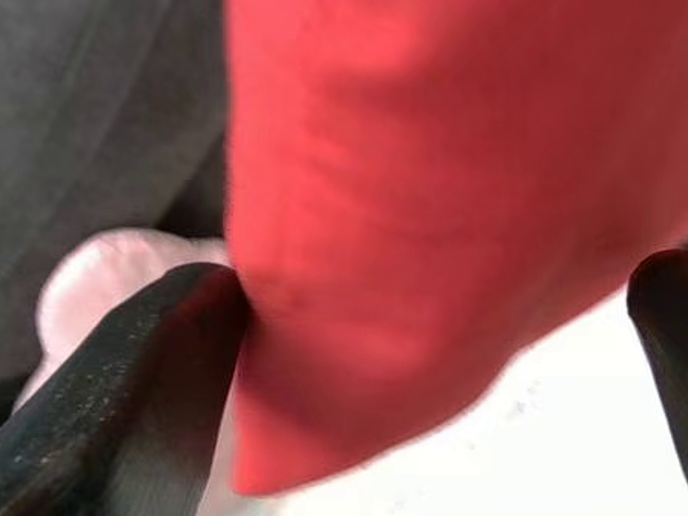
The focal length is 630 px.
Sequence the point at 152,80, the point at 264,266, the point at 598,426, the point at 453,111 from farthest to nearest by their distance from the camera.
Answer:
1. the point at 598,426
2. the point at 152,80
3. the point at 264,266
4. the point at 453,111

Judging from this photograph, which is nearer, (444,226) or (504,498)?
(444,226)

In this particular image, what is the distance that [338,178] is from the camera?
74 millimetres

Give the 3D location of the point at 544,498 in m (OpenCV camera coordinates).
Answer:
(0.221, 0.265, 0.677)

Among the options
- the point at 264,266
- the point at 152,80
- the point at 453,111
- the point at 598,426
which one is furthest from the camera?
the point at 598,426

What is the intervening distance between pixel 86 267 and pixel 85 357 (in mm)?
490

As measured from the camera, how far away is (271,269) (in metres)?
0.087

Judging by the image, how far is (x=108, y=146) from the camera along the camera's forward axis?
481 millimetres

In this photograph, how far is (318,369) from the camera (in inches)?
3.72

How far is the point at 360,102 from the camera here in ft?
0.218

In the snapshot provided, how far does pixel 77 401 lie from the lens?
65mm

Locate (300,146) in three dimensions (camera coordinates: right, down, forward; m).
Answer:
(-0.005, -0.013, 0.074)

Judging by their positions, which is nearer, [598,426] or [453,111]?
[453,111]

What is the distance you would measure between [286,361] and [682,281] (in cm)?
5.8

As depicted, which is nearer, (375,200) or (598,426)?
(375,200)

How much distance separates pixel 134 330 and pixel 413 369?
3.9cm

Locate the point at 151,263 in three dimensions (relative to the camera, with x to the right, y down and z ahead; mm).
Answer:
(-164, 4, 555)

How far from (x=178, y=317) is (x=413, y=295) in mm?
29

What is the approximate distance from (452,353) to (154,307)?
0.135ft

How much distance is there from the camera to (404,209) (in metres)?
0.074

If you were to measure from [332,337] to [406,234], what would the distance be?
0.86 inches

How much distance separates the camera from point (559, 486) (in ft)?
2.194

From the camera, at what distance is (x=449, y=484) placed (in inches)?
28.58
